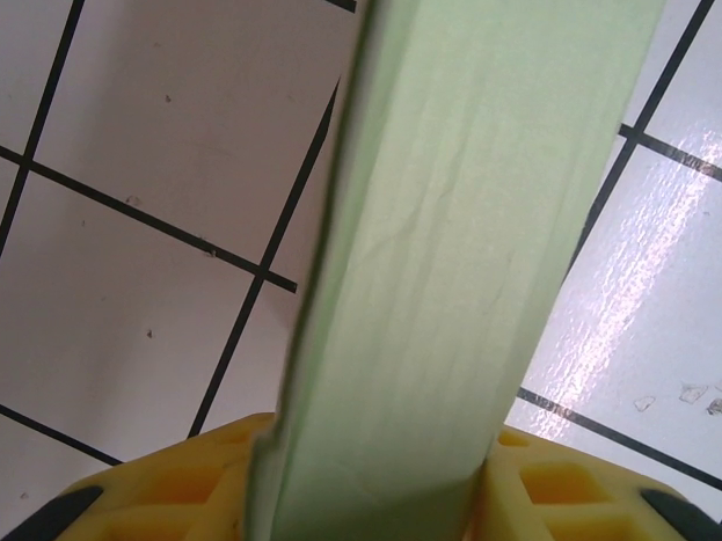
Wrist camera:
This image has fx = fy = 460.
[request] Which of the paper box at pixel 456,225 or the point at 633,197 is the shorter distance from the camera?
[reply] paper box at pixel 456,225
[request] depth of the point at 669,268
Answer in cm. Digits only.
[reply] 16.2
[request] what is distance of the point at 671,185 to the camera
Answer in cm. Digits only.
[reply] 15.8
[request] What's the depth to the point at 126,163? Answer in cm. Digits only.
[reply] 17.2
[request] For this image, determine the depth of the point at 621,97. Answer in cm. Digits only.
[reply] 6.1
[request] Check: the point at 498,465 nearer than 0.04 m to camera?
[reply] nope
